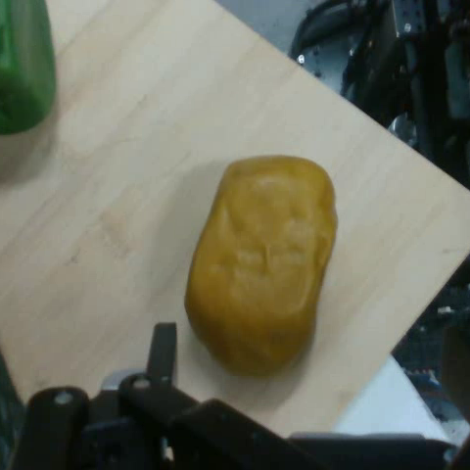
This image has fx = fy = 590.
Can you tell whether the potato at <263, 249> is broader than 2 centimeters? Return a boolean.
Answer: true
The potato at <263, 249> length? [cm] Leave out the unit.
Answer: 8.9
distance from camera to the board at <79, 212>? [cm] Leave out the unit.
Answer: 28.4
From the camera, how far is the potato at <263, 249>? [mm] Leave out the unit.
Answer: 229
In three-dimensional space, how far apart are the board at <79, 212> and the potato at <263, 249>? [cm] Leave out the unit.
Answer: 10.1
